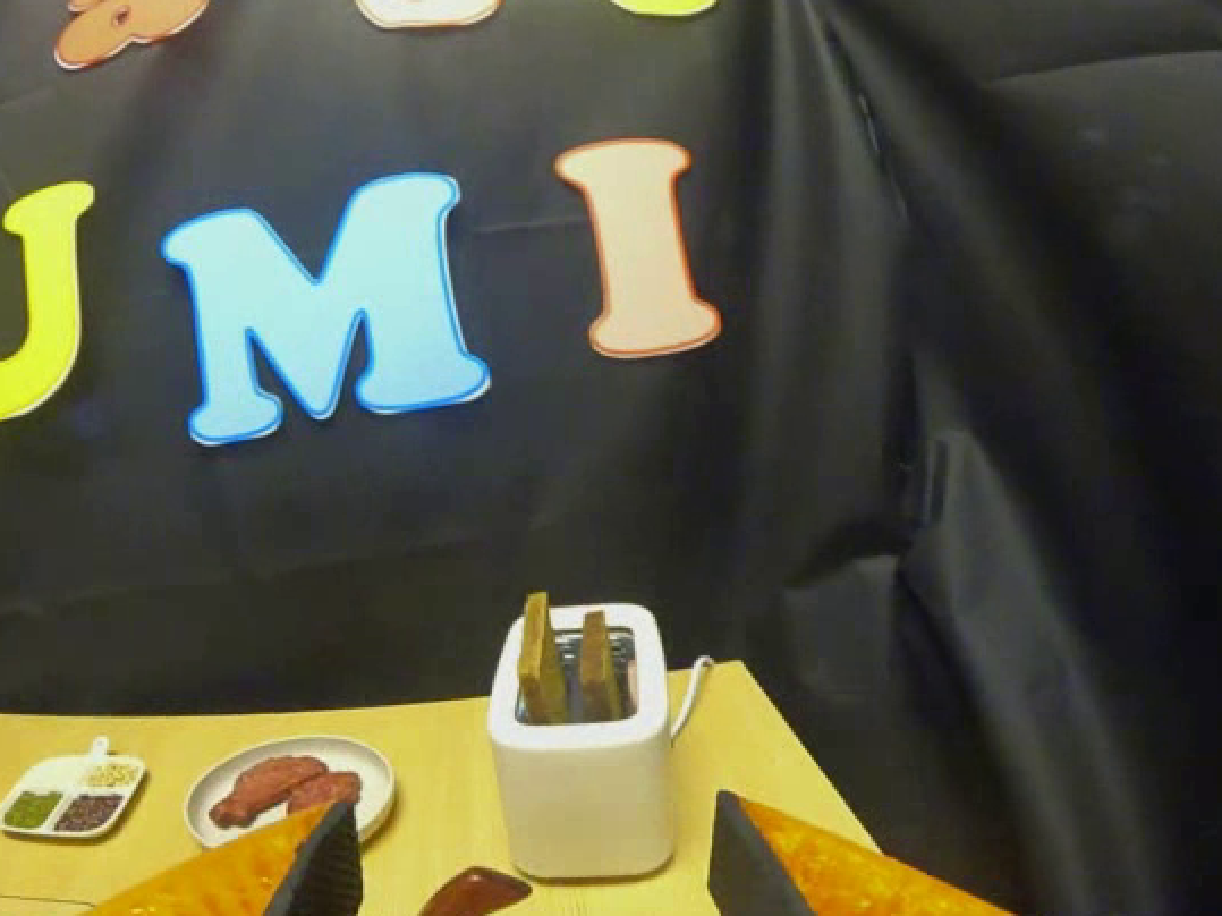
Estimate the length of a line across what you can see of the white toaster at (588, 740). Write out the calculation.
Real span ≈ 11.4 cm
Opposite edges: (493, 746), (670, 736)
Apparent span = √((670 - 493)² + (746 - 736)²) = 177 px
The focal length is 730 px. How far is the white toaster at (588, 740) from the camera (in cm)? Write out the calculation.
Depth = focal length × real span / apparent span = 730 × 11.4 / 177 = 47.0 cm
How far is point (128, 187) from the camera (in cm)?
72.3
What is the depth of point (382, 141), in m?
0.759
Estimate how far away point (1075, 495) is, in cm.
62.3
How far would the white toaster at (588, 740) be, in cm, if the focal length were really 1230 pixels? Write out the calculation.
Depth = focal length × real span / apparent span = 1230 × 11.4 / 177 = 79.2 cm
